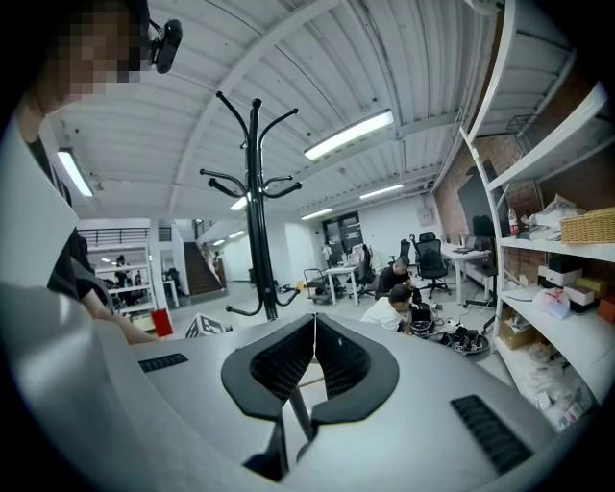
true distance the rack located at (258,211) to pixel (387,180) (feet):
14
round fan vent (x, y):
not in the image
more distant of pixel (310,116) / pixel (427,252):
pixel (427,252)
